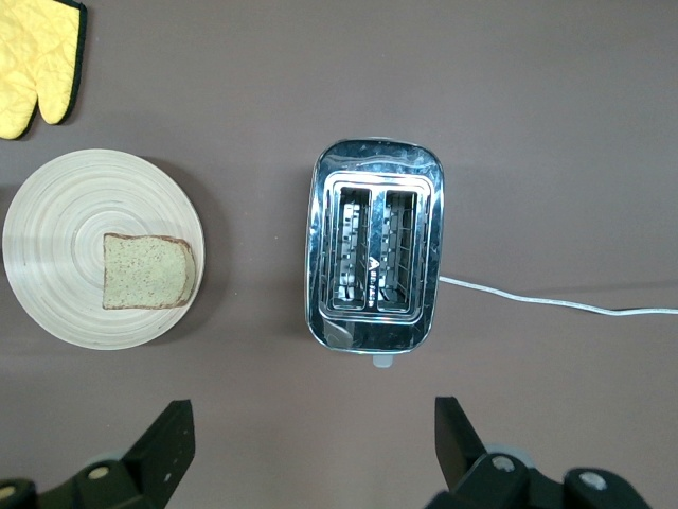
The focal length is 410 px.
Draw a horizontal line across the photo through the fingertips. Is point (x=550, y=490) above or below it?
below
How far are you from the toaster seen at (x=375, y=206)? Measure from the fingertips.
33.3 cm
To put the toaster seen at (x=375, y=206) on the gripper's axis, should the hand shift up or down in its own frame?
up
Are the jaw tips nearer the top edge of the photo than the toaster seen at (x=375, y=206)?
no
